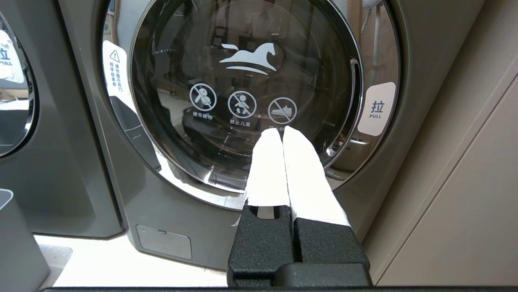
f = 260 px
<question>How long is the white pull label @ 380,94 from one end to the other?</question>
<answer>94 mm.</answer>
